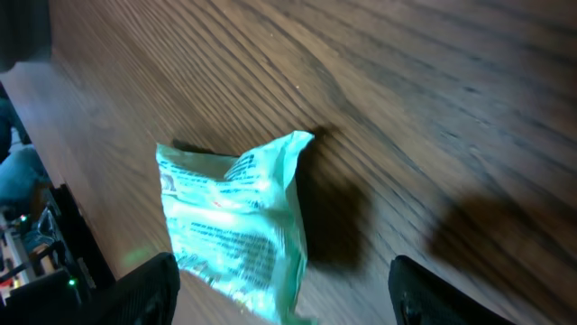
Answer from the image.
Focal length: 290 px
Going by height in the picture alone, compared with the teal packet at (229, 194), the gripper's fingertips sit lower.
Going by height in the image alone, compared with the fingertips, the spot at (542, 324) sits lower.
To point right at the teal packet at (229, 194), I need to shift 25 millimetres left and 5 millimetres up.
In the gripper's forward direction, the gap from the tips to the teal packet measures 39 millimetres.
